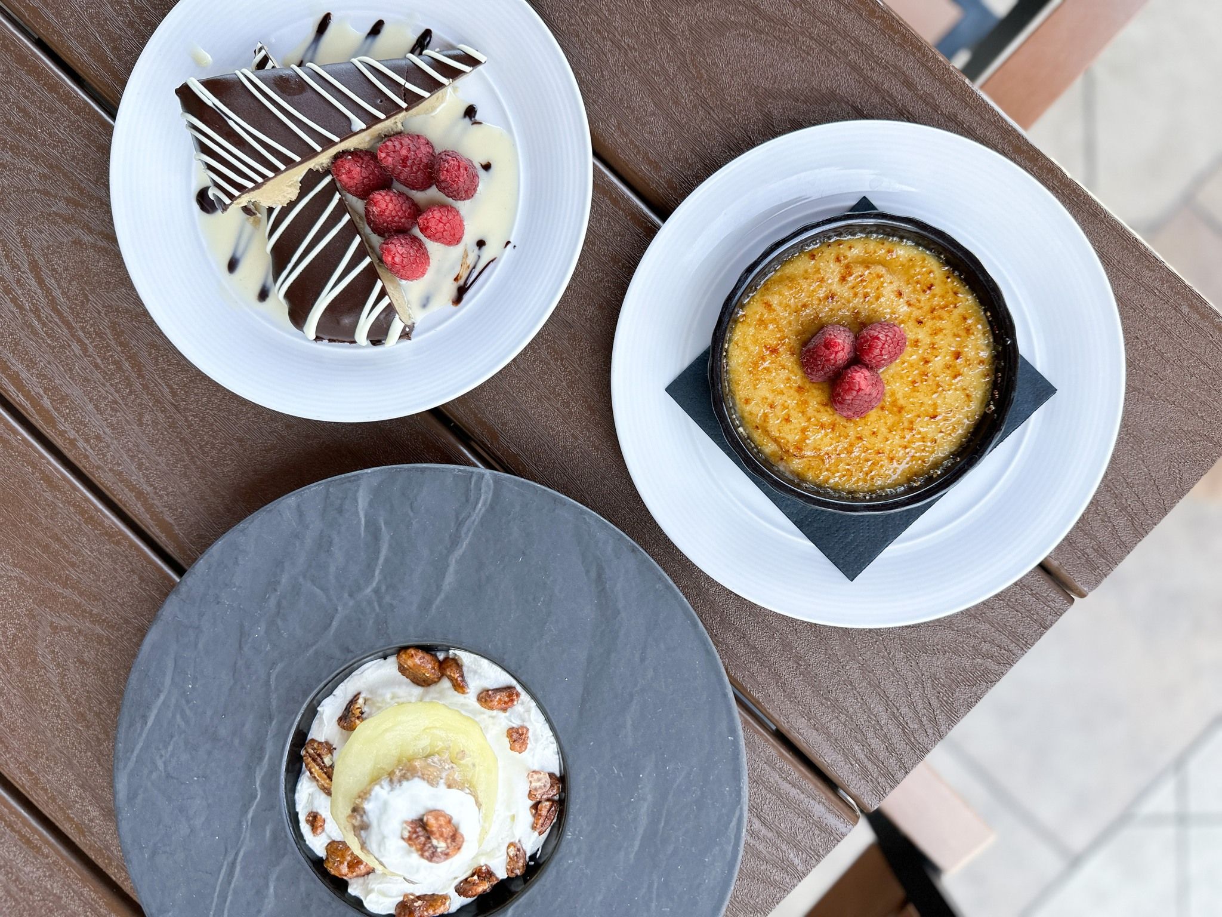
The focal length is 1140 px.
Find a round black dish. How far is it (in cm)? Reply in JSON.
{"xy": [973, 283], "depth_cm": 50.3}
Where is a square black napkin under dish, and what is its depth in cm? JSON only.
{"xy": [831, 525], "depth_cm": 52.5}
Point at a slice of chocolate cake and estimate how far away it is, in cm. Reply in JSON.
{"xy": [306, 116], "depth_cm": 51.8}
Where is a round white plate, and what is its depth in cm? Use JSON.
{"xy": [974, 506], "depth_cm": 52.7}
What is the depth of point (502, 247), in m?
0.528
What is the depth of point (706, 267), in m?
0.524
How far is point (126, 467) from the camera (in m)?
0.553
